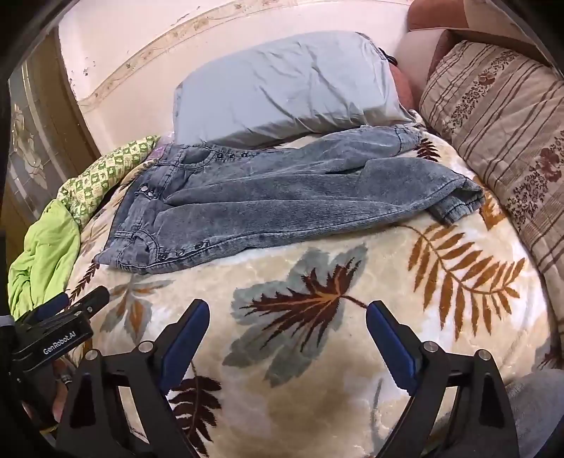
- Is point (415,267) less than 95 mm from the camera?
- no
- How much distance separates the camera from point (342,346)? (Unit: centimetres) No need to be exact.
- Seen from the camera, point (342,346) lies at a depth of 16 cm.
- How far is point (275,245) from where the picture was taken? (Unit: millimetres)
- Seen from the camera, point (275,245) lies at a depth of 258 mm.
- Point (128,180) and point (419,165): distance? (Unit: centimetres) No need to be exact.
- The Euclidean distance from point (128,180) to point (419,165) measures 84 cm.
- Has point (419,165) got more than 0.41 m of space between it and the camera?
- no
